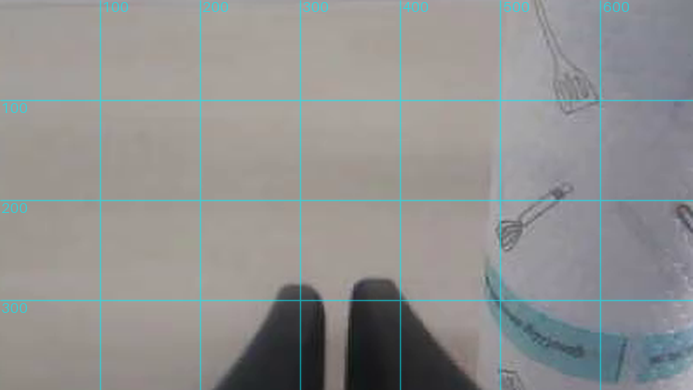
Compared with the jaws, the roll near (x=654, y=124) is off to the right.
